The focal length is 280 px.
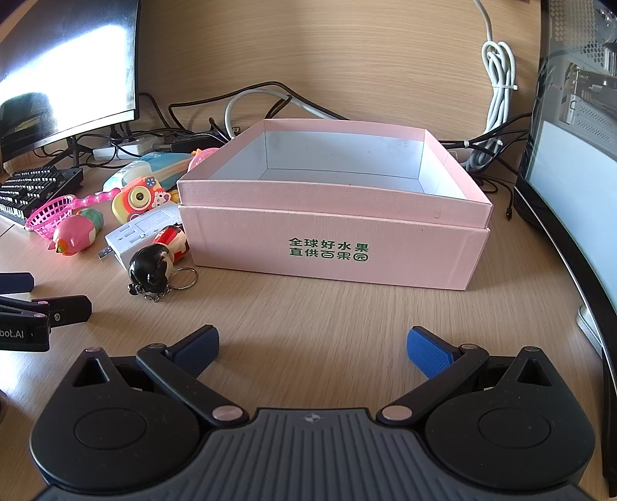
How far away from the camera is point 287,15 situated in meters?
0.310

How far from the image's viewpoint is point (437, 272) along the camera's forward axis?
0.177 m

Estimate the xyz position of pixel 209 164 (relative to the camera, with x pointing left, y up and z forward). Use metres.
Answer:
(0.073, 0.068, 0.187)

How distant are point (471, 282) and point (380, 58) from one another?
324 mm

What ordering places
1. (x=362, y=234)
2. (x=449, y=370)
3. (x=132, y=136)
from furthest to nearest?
(x=132, y=136) → (x=362, y=234) → (x=449, y=370)

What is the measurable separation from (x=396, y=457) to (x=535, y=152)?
36.6 centimetres

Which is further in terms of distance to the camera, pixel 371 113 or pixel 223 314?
pixel 371 113

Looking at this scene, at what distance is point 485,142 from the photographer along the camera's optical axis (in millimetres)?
319

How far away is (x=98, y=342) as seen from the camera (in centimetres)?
14.4

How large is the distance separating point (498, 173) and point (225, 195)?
0.387m

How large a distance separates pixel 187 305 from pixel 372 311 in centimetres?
11.9

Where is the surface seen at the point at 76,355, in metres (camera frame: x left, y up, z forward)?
(0.154, -0.062, 0.134)

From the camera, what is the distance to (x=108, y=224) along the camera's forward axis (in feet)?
0.849

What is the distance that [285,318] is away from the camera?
169 mm

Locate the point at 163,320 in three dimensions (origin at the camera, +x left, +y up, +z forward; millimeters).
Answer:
(95, -38, 164)

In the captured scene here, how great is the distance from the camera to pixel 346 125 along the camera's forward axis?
304 millimetres

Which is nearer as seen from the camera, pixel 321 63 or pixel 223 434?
pixel 223 434

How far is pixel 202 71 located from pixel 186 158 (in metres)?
0.229

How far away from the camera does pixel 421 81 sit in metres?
0.323

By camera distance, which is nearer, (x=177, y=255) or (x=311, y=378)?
(x=311, y=378)

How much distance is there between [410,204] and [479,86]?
321mm

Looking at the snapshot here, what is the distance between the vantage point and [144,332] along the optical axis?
0.155 meters

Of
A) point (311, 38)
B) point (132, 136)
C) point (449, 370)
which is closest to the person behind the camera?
point (449, 370)
